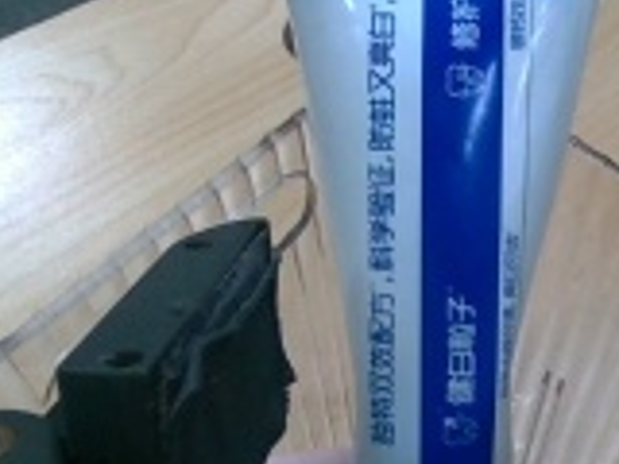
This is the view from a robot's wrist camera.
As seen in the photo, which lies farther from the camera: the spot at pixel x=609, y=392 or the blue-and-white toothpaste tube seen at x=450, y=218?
Probably the spot at pixel x=609, y=392.
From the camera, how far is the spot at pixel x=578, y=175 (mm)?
It's 142 mm away.
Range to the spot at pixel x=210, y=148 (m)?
Somewhere near 0.304 m.
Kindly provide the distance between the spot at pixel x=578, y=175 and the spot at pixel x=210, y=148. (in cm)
About 18.1 cm, straight-line.
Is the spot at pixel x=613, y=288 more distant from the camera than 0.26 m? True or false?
false
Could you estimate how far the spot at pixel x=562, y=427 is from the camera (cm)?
The camera is 18.7 cm from the spot at pixel x=562, y=427.
